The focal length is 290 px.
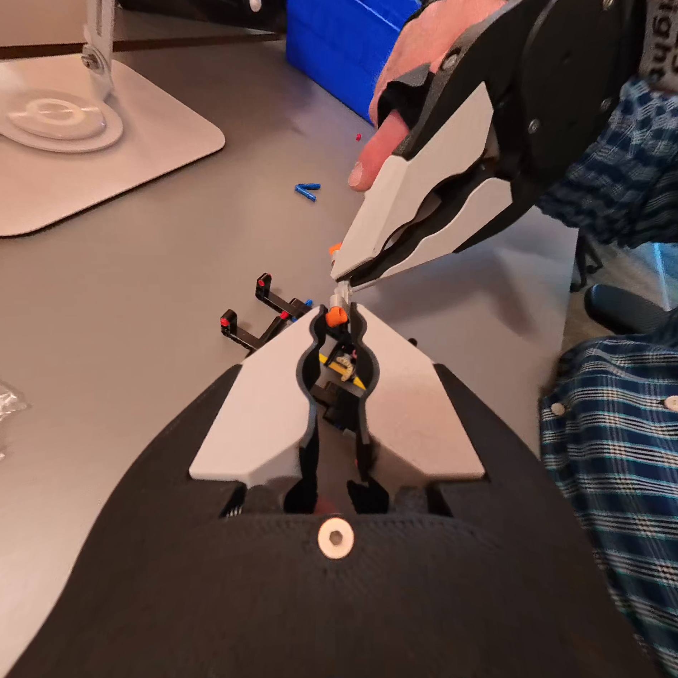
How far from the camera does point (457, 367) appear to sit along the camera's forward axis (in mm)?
254

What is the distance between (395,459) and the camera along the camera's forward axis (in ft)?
0.22

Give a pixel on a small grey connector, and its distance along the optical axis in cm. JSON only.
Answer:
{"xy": [340, 296], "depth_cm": 14.9}

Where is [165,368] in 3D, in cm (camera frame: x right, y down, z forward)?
(-10.6, 1.8, 17.7)

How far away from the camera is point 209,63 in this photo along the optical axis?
36.5 centimetres

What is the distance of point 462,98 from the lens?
0.12 m

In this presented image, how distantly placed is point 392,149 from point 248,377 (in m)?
0.13

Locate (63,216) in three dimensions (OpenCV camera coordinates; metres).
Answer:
(-0.191, -0.085, 0.199)

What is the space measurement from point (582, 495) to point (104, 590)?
258mm

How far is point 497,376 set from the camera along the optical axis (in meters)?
0.26

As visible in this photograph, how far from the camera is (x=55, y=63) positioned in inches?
10.57

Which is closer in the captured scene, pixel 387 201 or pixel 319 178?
pixel 387 201

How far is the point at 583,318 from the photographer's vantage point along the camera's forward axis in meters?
1.75

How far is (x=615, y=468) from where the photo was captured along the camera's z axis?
17.4 cm

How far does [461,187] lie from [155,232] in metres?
0.22

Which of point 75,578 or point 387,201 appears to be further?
point 387,201

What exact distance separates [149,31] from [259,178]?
274 millimetres

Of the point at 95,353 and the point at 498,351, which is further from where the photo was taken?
the point at 498,351
